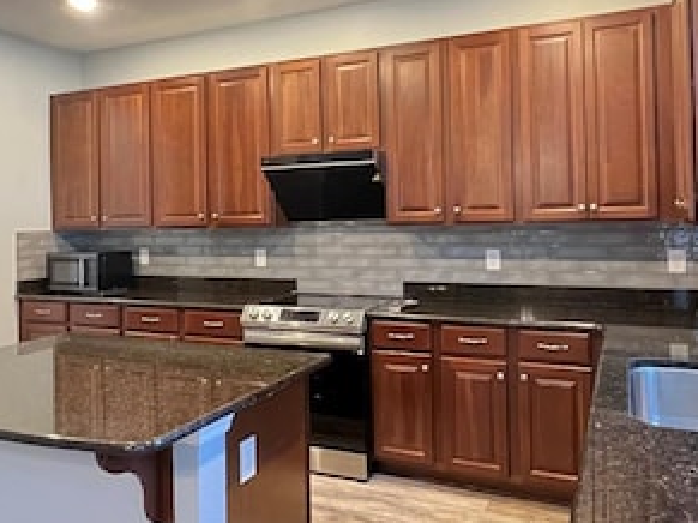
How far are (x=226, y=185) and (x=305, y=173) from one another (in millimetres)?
626

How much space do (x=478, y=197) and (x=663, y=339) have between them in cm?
121

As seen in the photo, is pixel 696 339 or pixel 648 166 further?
pixel 648 166

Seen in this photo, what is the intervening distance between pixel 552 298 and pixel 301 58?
2.07 metres

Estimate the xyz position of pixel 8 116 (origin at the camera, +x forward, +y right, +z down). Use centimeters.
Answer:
(439, -236, -101)

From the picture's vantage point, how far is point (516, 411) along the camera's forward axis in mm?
3192

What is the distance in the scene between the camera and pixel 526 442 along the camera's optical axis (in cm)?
318

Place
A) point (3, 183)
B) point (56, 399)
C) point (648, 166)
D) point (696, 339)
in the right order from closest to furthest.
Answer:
1. point (56, 399)
2. point (696, 339)
3. point (648, 166)
4. point (3, 183)

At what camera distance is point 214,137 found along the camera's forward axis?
411cm

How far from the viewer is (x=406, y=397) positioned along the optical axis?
3403 millimetres

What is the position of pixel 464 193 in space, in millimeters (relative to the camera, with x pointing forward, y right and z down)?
(3488, 619, -378)

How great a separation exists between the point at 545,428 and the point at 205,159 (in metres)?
2.55

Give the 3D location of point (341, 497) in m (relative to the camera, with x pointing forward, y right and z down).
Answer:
(3.29, -0.04, 1.15)

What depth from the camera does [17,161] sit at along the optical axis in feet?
14.7

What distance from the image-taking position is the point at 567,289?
3.59 meters

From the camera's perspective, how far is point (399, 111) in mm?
3599

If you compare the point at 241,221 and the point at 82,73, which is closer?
the point at 241,221

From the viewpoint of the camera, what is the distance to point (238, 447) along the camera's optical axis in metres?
1.98

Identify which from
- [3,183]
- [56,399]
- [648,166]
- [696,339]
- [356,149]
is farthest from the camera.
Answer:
[3,183]

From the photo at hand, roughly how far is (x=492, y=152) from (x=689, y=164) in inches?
45.1

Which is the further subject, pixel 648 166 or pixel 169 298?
pixel 169 298

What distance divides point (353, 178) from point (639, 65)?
1.57 m

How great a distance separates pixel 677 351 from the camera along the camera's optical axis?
2.35m
